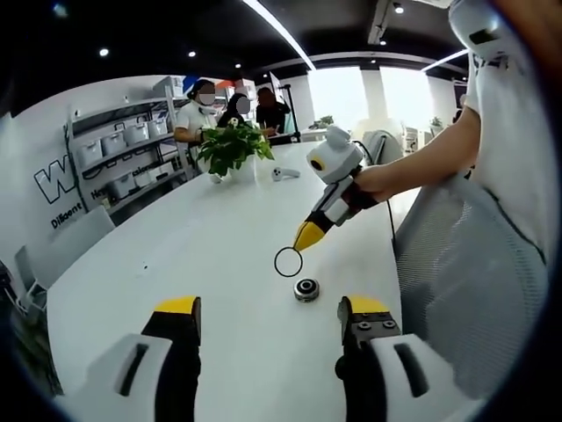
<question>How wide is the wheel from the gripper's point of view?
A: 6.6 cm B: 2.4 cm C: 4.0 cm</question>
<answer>C</answer>
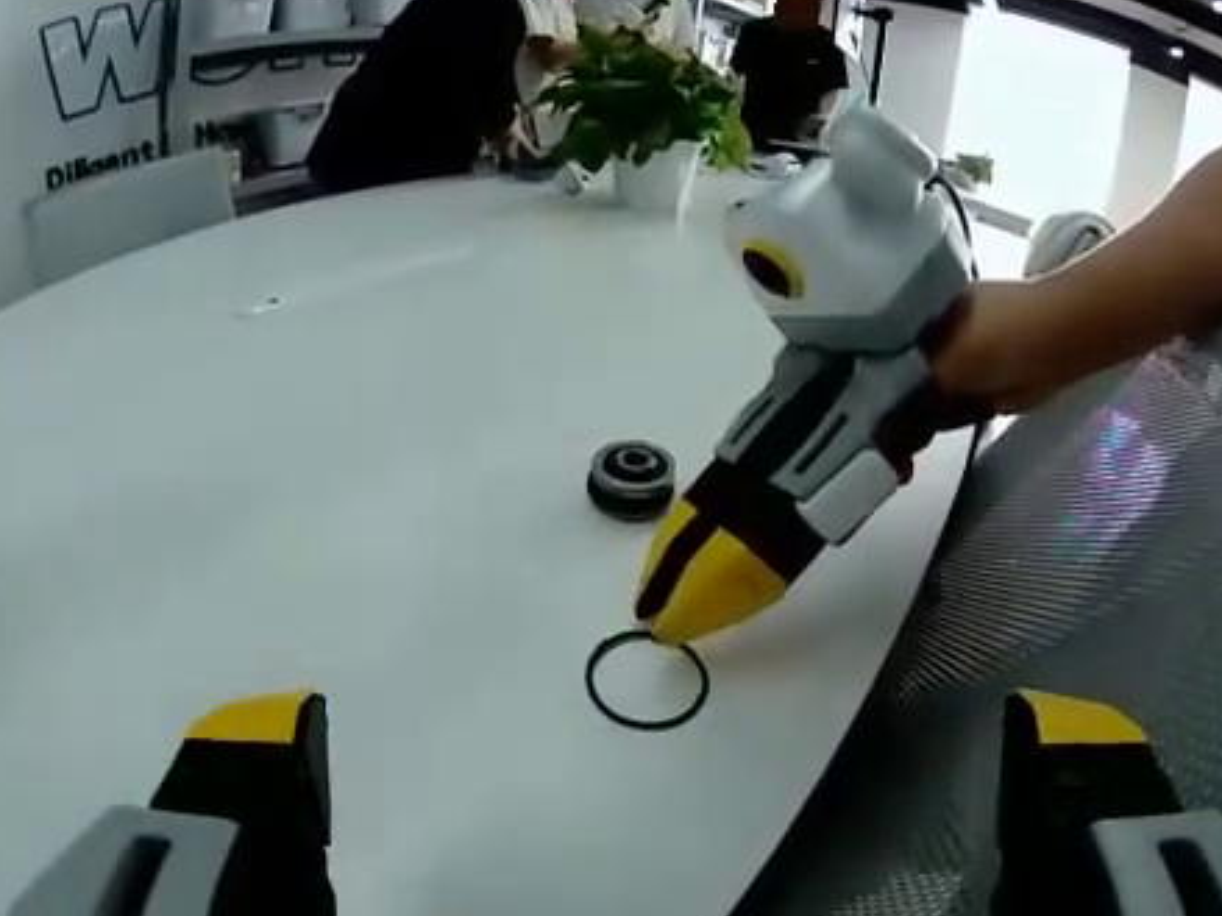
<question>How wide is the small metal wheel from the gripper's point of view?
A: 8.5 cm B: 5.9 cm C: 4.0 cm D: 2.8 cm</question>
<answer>C</answer>
